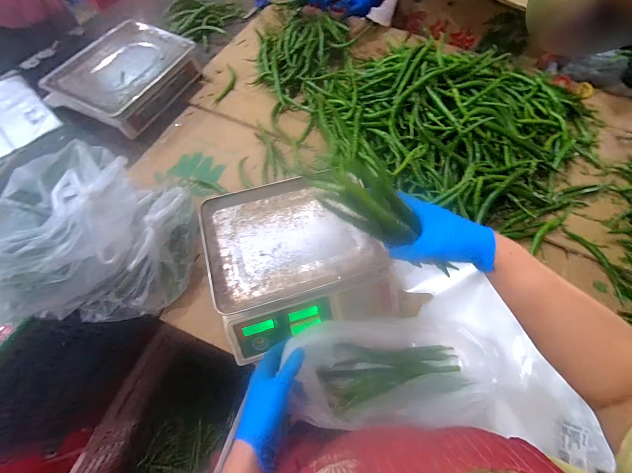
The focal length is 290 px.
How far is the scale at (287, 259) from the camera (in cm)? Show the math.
Edge pixels: (213, 304), (383, 246)
Actual size ≈ 36.3 cm
Apparent size = √((383 − 213)² + (304 − 246)²) = 180 px
Depth = focal length × actual size ÷ apparent size = 290 × 36.3 ÷ 180 = 58.5 cm
